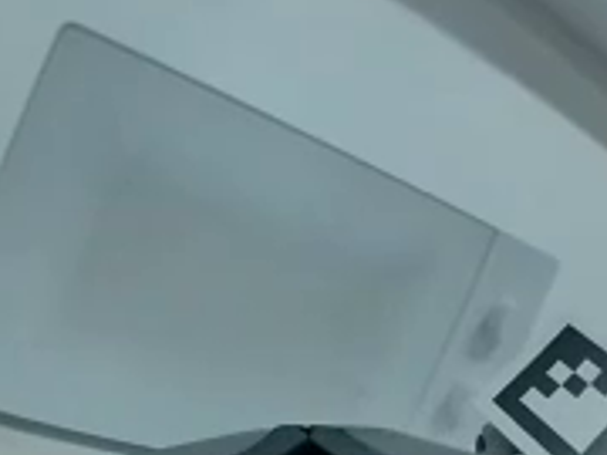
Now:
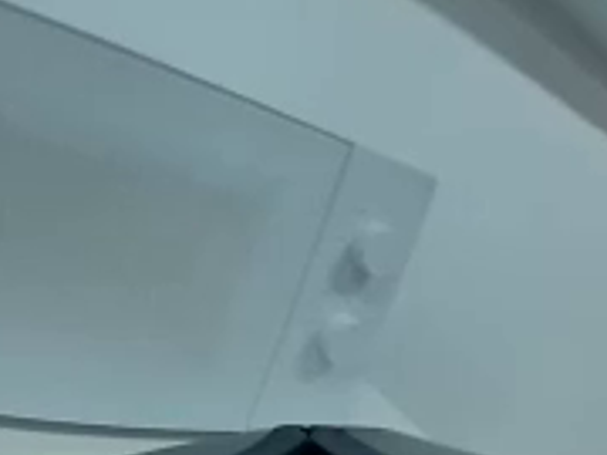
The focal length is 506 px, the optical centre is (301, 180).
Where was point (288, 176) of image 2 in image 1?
[443, 255]
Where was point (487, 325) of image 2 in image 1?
hidden
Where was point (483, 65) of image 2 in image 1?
[574, 142]
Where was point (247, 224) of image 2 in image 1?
[407, 295]
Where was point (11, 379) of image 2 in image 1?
[197, 420]
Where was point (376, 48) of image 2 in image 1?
[477, 125]
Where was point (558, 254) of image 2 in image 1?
out of view
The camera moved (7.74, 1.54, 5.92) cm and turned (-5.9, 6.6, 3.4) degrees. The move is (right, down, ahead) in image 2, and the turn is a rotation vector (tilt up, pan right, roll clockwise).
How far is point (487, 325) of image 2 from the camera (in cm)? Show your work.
Same point in image 1: hidden, so can't triangulate
Depth ≈ 107.4 cm
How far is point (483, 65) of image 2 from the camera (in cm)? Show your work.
Same point in image 1: (574, 142)
Lens distortion: too large to triangulate
Depth ≈ 94.2 cm
